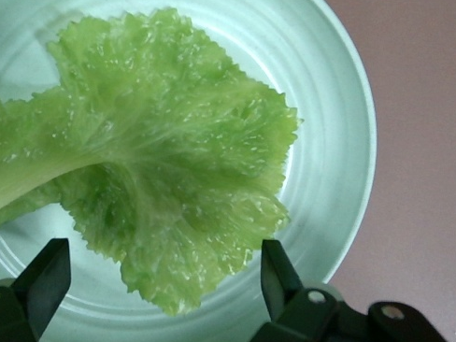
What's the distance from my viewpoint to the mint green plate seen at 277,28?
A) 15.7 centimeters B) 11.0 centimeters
A

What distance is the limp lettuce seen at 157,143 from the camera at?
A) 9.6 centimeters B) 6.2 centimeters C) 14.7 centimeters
C

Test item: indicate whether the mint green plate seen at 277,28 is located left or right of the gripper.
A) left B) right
B

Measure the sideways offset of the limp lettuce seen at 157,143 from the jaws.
left by 0.2 centimeters

